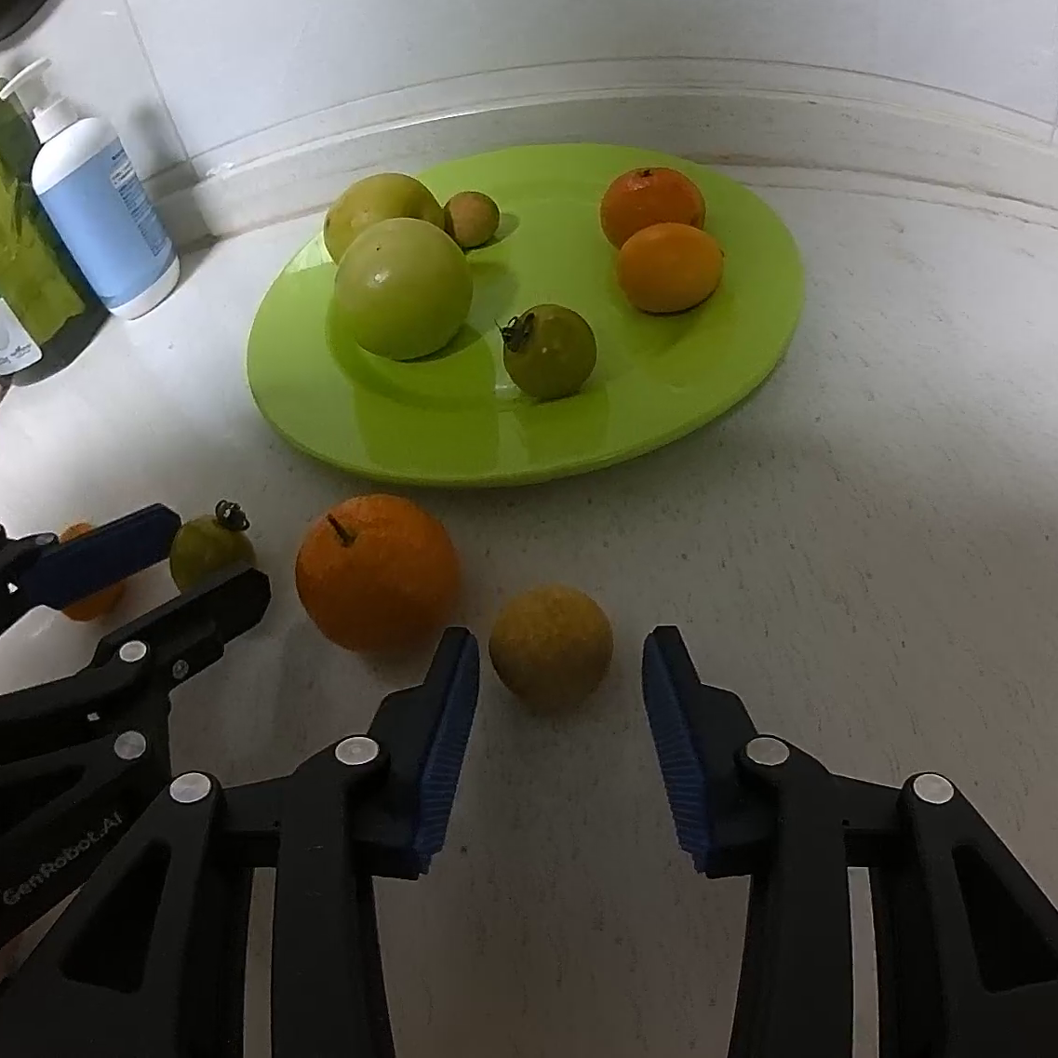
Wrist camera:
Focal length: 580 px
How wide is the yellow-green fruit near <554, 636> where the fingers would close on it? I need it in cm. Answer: about 2.8 centimetres
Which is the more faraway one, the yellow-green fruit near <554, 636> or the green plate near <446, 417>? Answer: the green plate
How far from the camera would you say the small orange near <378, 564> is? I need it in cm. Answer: about 12.3 centimetres
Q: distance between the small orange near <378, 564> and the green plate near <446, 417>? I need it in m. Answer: about 0.065 metres
